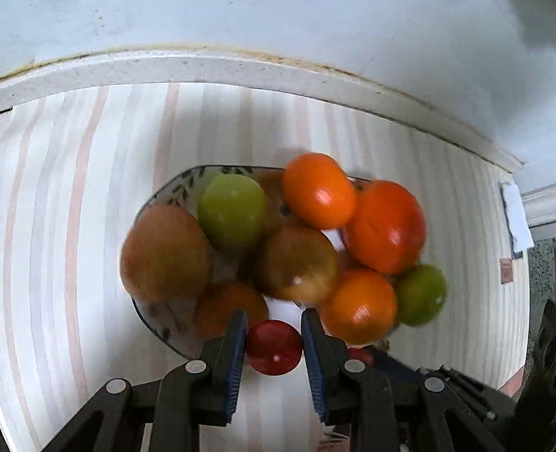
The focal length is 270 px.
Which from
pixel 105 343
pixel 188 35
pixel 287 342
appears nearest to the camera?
pixel 287 342

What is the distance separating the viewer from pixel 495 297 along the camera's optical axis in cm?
34.4

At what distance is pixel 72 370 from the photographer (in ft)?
0.502

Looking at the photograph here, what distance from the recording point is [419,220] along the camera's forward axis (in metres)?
0.199

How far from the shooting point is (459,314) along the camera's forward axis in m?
0.299

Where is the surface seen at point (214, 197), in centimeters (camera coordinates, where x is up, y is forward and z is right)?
(1.9, 17.3, -4.2)

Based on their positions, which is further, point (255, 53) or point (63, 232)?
point (255, 53)

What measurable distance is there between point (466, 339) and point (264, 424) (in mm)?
314

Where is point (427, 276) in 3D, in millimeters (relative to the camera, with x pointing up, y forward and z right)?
(-41, 200, 129)

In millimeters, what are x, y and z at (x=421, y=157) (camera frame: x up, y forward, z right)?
(99, 330, 203)

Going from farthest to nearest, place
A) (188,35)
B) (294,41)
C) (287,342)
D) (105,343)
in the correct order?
1. (294,41)
2. (188,35)
3. (105,343)
4. (287,342)

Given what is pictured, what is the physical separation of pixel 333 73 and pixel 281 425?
365 millimetres

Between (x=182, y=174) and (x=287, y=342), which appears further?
(x=182, y=174)

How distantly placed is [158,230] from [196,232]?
24 mm

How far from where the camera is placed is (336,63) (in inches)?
9.68

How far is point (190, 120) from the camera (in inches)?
9.28

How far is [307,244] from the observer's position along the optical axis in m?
0.176

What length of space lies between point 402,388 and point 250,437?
0.200 metres

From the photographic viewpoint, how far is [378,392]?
2.38 inches

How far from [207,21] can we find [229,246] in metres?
0.200

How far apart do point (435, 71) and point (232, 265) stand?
311 millimetres

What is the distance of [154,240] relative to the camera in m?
0.137

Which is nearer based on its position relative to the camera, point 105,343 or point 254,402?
point 105,343
